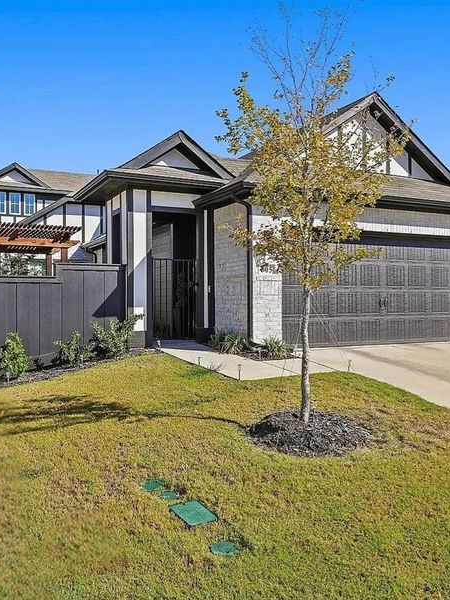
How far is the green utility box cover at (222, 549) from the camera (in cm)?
388.1
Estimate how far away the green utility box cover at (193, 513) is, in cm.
441.4
